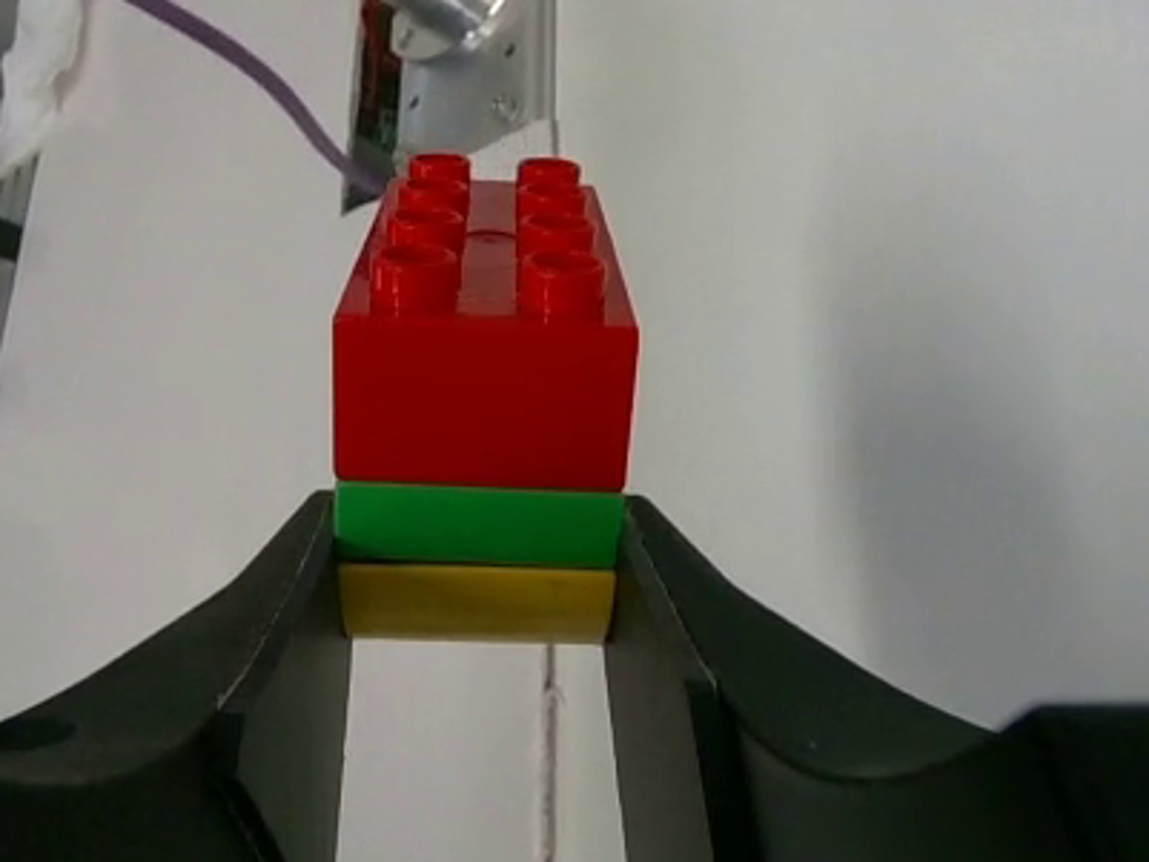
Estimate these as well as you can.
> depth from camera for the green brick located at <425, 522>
Somewhere near 12.5 centimetres.
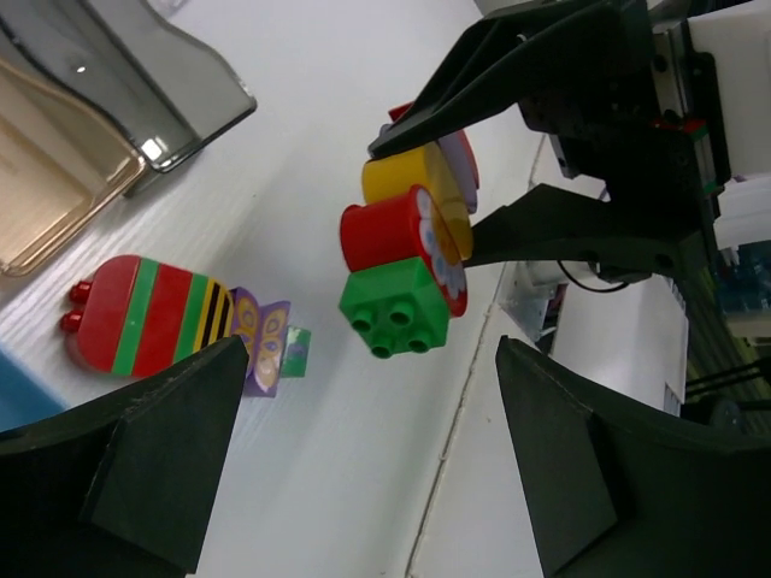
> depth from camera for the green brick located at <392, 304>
Somewhere near 16.9 centimetres.
